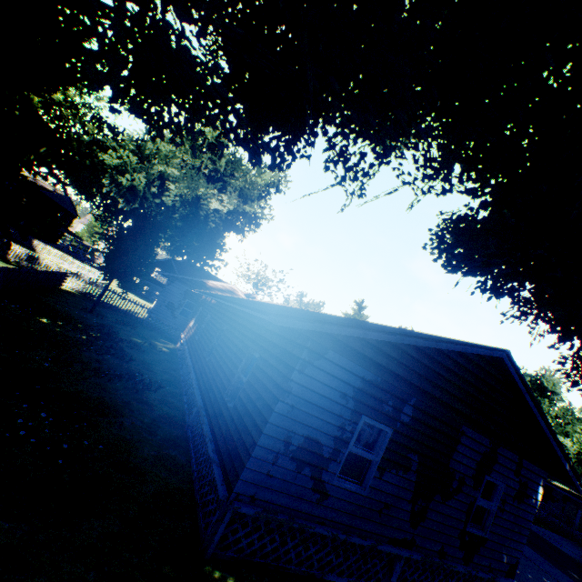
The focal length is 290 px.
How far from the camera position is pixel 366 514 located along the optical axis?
22.3 feet

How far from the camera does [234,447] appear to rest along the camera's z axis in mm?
6418

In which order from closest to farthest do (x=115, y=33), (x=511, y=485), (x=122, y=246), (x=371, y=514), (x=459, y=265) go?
(x=115, y=33), (x=371, y=514), (x=511, y=485), (x=459, y=265), (x=122, y=246)

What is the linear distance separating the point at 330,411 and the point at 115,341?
13.7 meters

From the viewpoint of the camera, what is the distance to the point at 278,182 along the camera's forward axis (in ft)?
148

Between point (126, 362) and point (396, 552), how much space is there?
12.4 meters

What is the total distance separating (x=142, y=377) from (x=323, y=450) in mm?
9501

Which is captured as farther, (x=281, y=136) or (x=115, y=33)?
(x=281, y=136)

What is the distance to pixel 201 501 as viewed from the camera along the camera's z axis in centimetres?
657

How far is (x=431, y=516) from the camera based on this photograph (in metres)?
7.62

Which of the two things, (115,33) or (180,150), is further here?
(180,150)

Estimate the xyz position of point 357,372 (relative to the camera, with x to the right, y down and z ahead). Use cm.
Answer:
(151, 184, 659)

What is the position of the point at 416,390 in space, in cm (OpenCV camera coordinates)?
(316, 250, 730)

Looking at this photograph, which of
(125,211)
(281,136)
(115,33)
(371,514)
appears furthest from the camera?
(125,211)

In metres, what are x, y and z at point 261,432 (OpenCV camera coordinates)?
(-0.59, 2.82, 5.81)

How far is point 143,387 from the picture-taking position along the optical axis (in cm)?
1147

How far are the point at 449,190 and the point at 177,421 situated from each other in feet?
40.4

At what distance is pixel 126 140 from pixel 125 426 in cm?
4091

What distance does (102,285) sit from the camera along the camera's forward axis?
23391 millimetres

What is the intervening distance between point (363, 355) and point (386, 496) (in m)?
3.57

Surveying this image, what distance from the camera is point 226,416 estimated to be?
25.1ft

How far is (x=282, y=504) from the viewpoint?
596cm

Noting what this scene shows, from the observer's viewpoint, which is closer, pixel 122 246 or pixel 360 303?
pixel 122 246
